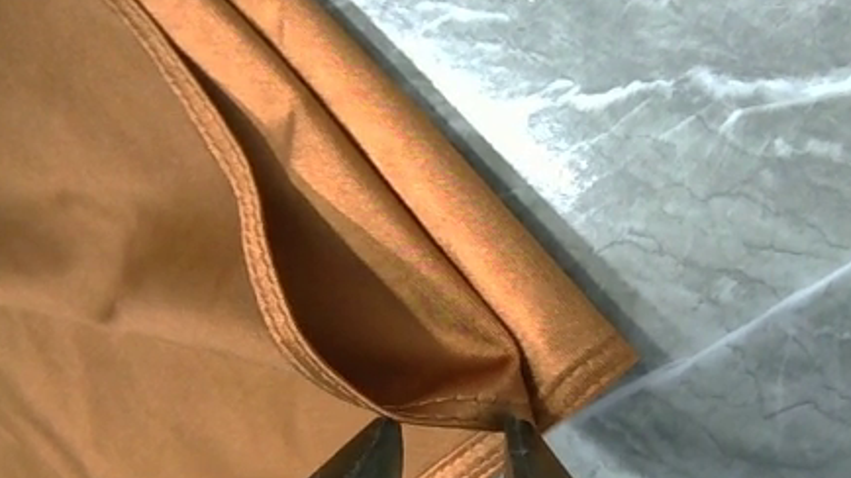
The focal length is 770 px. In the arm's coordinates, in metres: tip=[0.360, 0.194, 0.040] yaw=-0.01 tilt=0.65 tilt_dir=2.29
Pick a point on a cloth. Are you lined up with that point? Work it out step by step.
Cloth: at (157, 243)
Spot straight below the gripper: (485, 403)
Gap right in the image ≈ -0.097 m
Gap up in the image ≈ 0.020 m
Image right, in the arm's axes = (cos(yaw), sin(yaw)) = (cos(-0.01), sin(-0.01)) = (1.000, -0.010)
Image up, in the arm's axes = (-sin(yaw), cos(yaw)) = (0.010, 1.000)
Move = gap right · image right + gap up · image up = -0.097 · (1.000, -0.010) + 0.020 · (0.010, 1.000) = (-0.097, 0.021) m
New position = tip + move = (0.360, 0.194) + (-0.097, 0.021) = (0.263, 0.215) m
Length of the move = √((-0.097)² + 0.021²) = 0.099 m
Lined up (within 0.02 m)? 0.099 ≥ 0.02, so no
